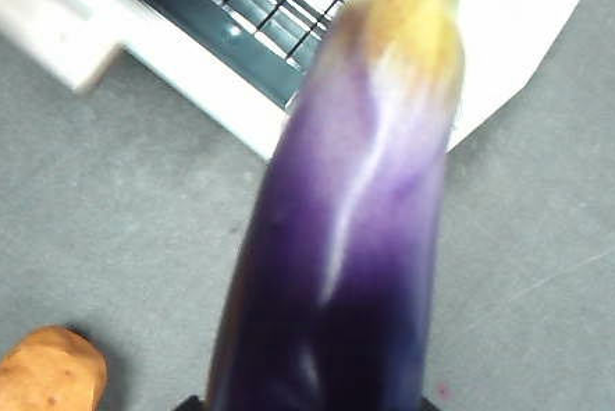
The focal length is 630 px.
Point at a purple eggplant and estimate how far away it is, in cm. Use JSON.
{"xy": [331, 321], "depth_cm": 8.9}
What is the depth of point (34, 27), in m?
0.421
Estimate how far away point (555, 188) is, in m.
0.526
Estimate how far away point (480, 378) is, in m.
0.450
